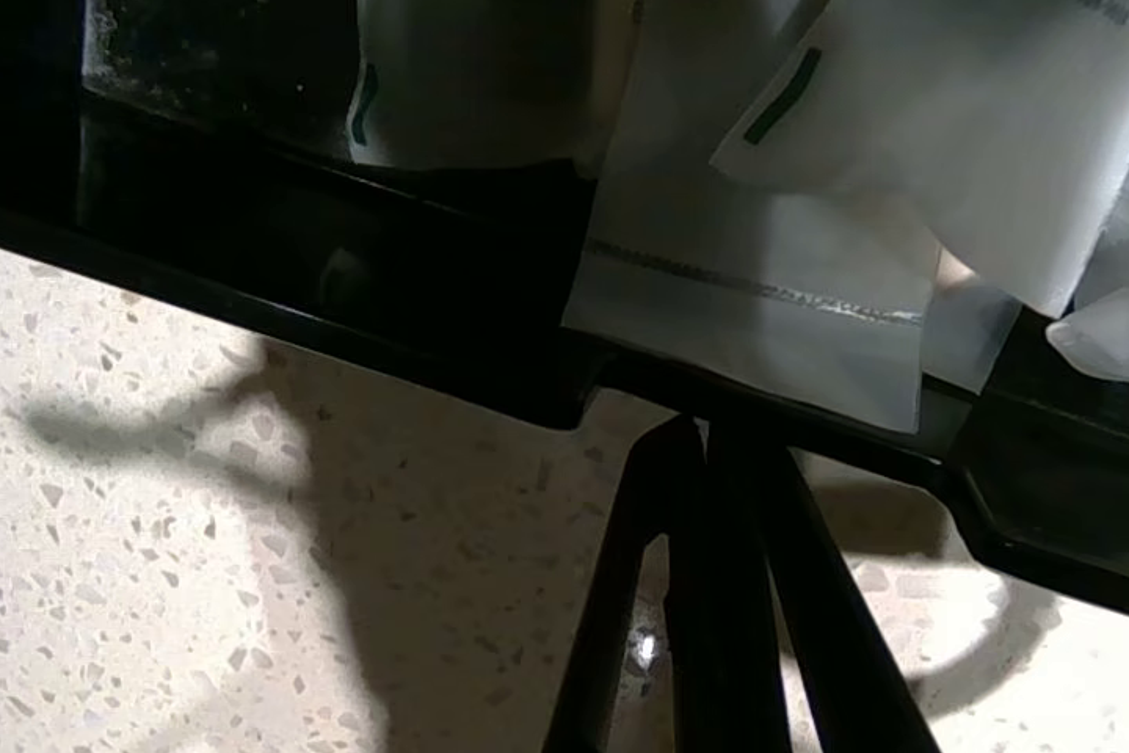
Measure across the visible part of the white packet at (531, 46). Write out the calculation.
Physical span ~ 3.5 cm
Edges: (362, 42), (631, 49)
Span in the image = sqrt((631 - 362)**2 + (49 - 42)**2) = 269 px
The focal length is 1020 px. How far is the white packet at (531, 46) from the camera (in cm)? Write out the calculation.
Distance = focal length * physical span / span in the image = 1020 * 3.5 / 269 = 13.3 cm
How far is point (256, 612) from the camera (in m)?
0.187
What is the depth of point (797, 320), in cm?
12.8
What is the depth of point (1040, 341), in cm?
13.5
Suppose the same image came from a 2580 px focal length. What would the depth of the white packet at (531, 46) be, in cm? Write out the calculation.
Distance = focal length * physical span / span in the image = 2580 * 3.5 / 269 = 33.6 cm
